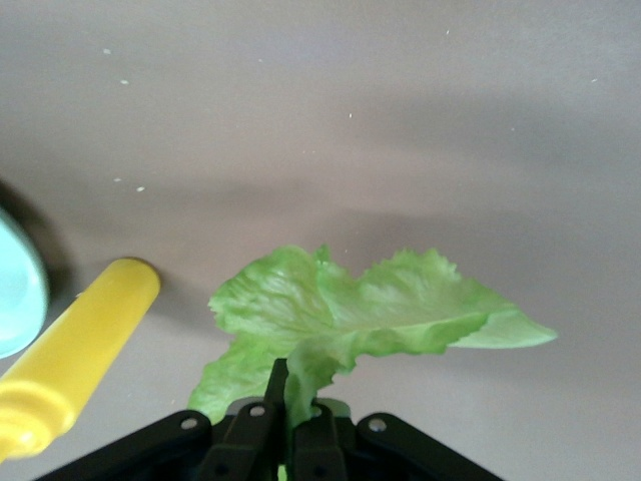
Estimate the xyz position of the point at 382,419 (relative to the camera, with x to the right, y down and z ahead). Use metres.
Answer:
(0.017, 0.050, 0.109)

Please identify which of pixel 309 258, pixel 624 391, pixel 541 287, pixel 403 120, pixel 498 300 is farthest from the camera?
pixel 624 391

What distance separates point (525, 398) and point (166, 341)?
1.196 feet

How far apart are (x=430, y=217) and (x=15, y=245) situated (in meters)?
0.33

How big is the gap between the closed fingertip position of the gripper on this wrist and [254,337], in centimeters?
2.7

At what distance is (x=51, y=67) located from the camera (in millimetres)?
259

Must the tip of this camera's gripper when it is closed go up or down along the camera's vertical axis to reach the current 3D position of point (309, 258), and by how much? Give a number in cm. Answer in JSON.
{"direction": "up", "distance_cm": 5.3}

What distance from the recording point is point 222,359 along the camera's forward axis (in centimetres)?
17.4

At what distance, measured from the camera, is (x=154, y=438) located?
10.3cm

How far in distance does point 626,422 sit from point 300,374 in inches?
17.58

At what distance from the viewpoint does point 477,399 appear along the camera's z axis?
396 mm

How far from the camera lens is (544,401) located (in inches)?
15.57

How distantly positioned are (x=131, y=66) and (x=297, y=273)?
0.642ft

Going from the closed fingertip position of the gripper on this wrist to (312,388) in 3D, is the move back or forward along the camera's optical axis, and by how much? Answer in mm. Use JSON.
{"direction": "back", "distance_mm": 33}

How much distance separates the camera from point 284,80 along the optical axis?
0.26 meters

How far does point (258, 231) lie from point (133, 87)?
135 millimetres

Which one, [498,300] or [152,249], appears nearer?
[498,300]

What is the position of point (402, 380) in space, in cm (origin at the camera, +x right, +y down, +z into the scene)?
(7.9, 13.8, 38.7)

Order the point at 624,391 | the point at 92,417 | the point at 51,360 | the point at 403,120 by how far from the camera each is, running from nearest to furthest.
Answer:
the point at 51,360 → the point at 403,120 → the point at 624,391 → the point at 92,417

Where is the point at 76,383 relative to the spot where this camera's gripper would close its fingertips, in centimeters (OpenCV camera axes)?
(-13.6, 2.4, 6.4)

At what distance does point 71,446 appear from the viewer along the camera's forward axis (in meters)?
0.46

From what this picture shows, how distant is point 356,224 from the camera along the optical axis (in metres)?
0.31

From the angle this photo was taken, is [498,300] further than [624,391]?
No

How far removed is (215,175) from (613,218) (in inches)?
12.15

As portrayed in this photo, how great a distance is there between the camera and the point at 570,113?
0.866 ft

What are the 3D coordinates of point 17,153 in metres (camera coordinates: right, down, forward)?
(-0.229, -0.066, 0.288)

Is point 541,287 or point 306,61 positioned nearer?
point 306,61
